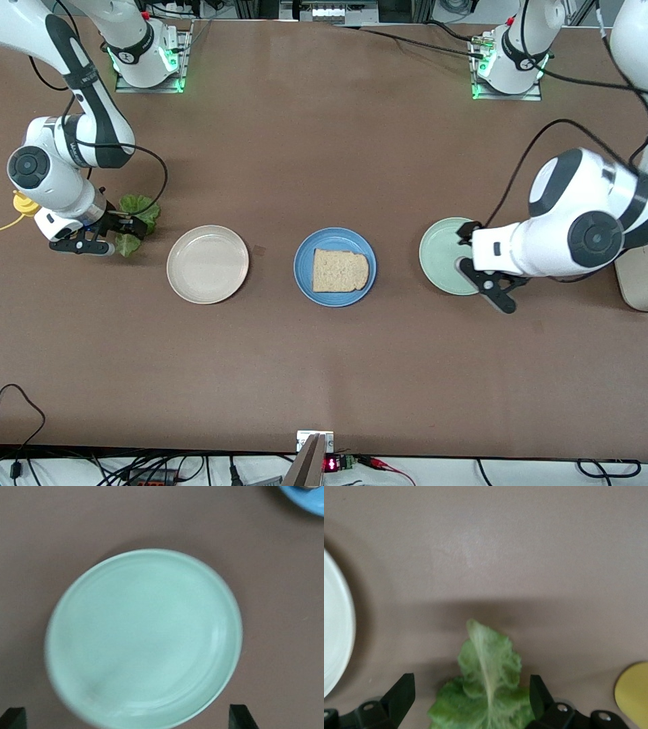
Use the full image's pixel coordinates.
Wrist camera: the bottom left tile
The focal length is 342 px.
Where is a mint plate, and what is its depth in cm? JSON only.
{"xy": [143, 639], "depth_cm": 36.7}
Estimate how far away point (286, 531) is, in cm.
37.6
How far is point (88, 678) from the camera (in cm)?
36.0
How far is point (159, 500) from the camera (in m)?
0.344
